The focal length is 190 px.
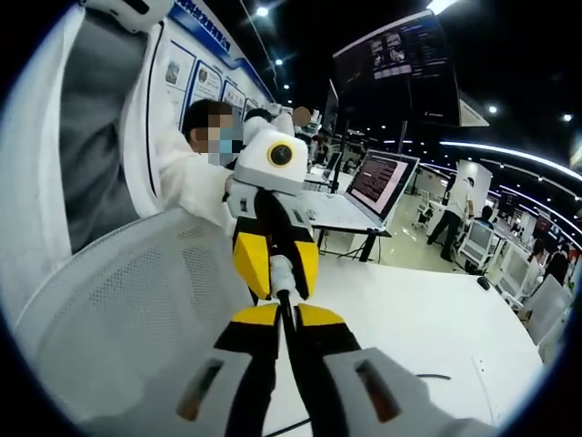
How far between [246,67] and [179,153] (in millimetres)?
3338

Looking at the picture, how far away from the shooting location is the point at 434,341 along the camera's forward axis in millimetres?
300

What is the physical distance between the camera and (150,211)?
212 millimetres

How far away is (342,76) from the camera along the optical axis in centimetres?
67.8

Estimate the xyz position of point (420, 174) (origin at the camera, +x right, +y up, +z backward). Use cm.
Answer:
(361.9, 127.7, -436.0)

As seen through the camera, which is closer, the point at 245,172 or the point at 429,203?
the point at 245,172

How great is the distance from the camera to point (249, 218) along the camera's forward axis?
0.165 m

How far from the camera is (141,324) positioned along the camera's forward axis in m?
0.143

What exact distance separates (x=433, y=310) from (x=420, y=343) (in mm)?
163

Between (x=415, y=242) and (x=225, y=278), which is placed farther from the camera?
(x=415, y=242)

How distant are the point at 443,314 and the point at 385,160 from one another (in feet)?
1.837

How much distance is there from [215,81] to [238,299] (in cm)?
252.5

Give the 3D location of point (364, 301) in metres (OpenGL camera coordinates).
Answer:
(0.190, -0.210, -0.438)

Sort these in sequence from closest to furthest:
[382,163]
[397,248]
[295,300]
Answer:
[295,300]
[382,163]
[397,248]

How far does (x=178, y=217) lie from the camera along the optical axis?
0.751 feet

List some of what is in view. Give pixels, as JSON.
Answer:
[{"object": "cable", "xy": [288, 321]}]

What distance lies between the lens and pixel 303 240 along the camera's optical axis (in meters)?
0.165

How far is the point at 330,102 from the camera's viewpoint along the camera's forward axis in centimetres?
114.5
